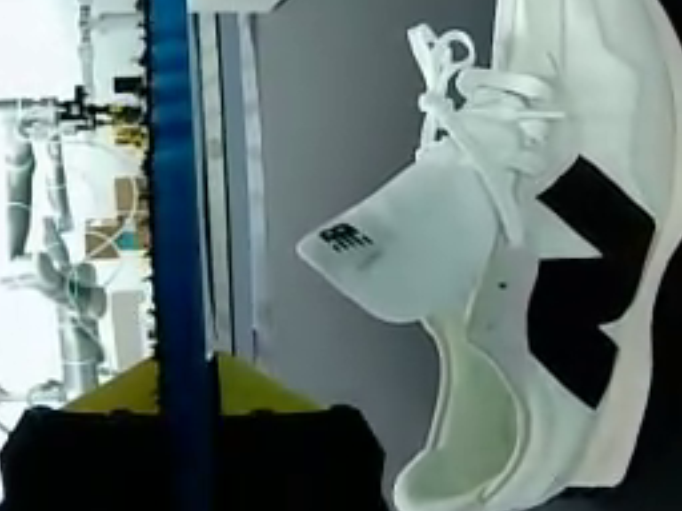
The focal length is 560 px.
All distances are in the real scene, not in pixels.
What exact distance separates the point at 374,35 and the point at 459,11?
140mm

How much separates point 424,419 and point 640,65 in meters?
0.358

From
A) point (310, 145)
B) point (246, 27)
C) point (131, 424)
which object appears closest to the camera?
point (131, 424)

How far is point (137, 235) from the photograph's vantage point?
417.7 centimetres

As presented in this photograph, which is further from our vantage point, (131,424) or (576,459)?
(576,459)

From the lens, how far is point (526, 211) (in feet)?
0.713

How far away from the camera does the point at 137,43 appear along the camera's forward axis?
3.641 m

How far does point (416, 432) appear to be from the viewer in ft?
1.641

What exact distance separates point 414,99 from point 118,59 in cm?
381.4

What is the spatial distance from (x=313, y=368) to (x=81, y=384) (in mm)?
1364

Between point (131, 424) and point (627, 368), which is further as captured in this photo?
point (627, 368)

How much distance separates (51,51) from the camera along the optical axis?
3.794 metres

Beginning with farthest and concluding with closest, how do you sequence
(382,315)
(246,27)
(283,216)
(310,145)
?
(246,27), (283,216), (310,145), (382,315)

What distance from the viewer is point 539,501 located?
26.0 cm

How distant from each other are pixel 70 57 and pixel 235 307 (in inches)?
139.45

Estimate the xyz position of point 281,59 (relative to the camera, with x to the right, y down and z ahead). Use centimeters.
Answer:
(-7.9, -27.4, 75.0)

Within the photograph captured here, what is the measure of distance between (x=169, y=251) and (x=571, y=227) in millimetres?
183

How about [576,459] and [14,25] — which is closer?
[576,459]

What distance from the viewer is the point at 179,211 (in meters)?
0.085

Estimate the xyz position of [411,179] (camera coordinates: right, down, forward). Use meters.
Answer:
(0.030, -0.031, 0.232)

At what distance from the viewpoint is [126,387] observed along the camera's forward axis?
0.304 feet

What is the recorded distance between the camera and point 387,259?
0.213m

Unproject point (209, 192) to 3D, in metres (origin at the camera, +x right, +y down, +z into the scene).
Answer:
(-0.331, -0.157, 1.376)
